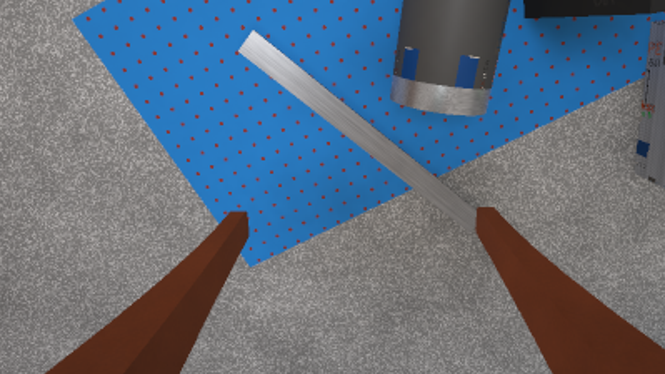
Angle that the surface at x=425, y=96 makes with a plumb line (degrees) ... 61
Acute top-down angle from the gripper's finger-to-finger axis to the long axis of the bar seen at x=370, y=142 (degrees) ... 41
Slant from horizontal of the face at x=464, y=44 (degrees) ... 2
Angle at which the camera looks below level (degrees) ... 67
